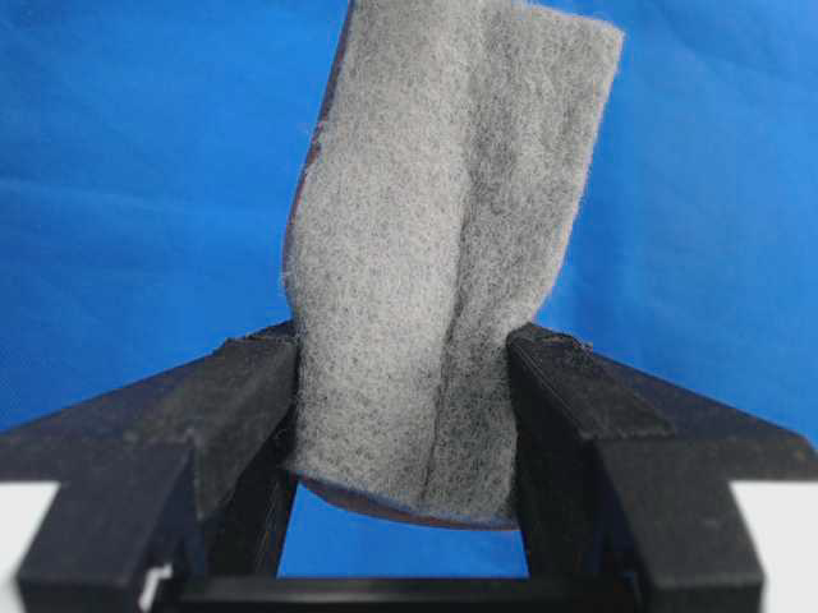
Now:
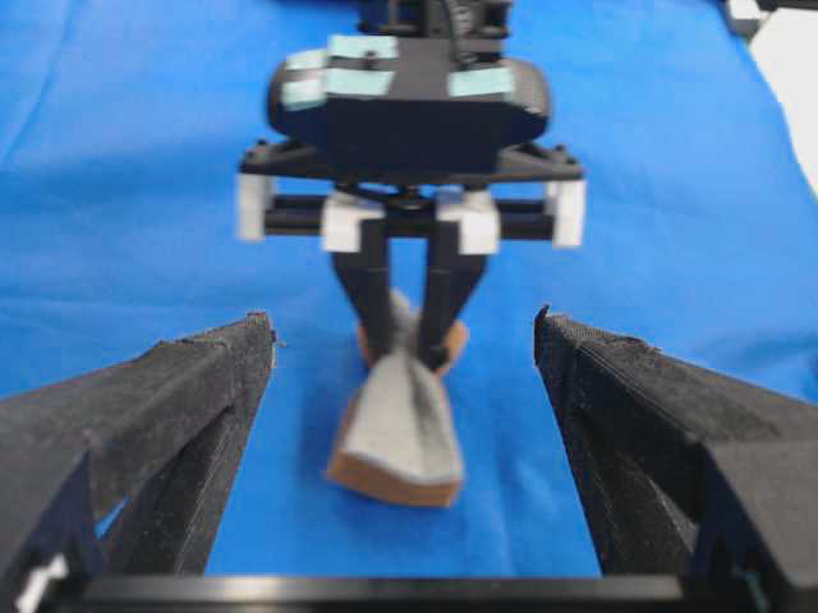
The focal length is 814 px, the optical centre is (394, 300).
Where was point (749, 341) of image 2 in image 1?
out of view
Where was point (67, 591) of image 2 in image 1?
on the gripper
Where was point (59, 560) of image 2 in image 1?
on the gripper
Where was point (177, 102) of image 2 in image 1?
out of view
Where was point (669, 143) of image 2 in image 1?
out of view
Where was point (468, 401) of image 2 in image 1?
hidden
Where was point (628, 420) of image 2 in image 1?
on the gripper
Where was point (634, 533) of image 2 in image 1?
on the gripper
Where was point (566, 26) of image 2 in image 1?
out of view
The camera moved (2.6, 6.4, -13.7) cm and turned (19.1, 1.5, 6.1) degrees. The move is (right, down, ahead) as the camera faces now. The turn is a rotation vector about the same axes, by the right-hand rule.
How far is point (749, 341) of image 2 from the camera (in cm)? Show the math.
Match in image 1: out of view, so can't triangulate
Depth ≈ 43.8 cm
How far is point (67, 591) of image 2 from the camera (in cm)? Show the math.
Match in image 1: it moves with the camera, so can't triangulate
Depth ≈ 8.7 cm
